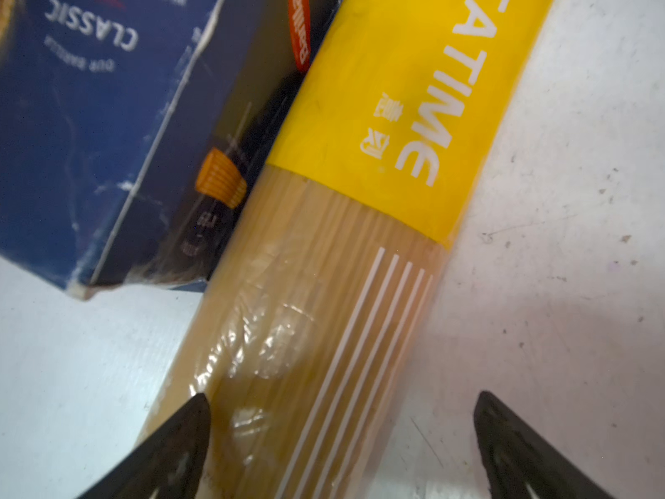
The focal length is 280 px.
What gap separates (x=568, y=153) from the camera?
0.119m

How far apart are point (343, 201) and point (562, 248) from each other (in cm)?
9.6

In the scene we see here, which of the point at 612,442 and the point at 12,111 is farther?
the point at 612,442

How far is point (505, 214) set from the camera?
0.390 feet

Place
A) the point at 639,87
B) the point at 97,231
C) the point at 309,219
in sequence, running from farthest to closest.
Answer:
the point at 639,87 > the point at 309,219 > the point at 97,231

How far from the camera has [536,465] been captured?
2.58 inches

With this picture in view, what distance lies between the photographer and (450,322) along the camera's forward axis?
11.6 cm

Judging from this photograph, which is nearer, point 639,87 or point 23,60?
point 23,60

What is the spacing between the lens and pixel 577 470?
0.202ft

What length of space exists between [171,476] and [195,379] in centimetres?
2.4

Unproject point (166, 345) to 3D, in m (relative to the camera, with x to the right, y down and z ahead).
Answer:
(-0.075, 0.041, 0.130)

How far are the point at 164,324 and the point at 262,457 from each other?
75 millimetres

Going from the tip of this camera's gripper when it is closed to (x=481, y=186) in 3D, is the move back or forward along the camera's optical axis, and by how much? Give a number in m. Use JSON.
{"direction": "forward", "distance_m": 0.026}

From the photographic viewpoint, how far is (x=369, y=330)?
0.092 meters

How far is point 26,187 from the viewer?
0.066 m

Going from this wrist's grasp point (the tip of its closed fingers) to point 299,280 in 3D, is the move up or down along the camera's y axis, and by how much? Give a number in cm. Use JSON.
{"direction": "up", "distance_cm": 4.1}

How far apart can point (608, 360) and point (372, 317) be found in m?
0.101

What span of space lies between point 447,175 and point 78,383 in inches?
7.16

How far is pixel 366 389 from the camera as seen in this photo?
3.62 inches

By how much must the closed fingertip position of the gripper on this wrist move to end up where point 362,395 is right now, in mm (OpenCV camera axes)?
(6, -6, -3)

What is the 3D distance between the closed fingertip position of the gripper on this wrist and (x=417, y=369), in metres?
0.038

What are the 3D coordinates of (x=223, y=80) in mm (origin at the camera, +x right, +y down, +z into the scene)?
(-29, -42, 76)

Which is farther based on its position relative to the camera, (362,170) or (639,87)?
(639,87)

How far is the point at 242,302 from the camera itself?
0.093 metres

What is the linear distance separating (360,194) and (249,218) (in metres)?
0.040

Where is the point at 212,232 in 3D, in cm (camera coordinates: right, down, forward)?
(-4.3, -0.6, 10.3)

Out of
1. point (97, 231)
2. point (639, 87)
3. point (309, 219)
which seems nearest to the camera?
point (97, 231)
